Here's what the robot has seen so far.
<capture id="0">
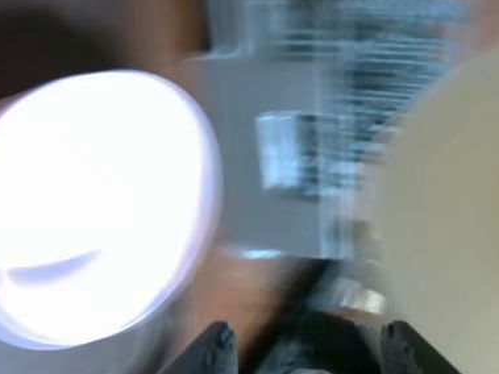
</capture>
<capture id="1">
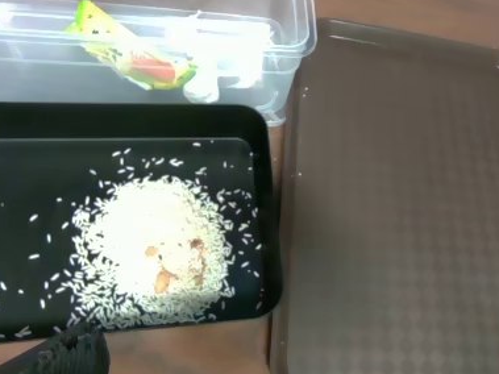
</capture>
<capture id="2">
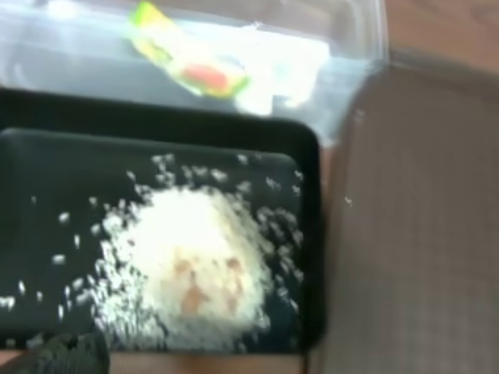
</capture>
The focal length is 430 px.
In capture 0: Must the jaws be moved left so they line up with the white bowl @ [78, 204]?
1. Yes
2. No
1
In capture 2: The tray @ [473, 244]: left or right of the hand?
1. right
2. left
1
